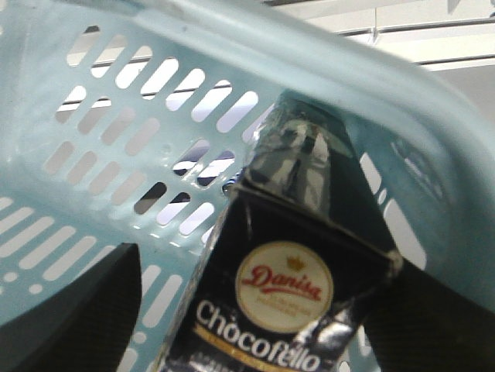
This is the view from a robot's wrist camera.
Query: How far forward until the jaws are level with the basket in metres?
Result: 0.160m
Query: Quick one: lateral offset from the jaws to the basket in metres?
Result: left 0.096m
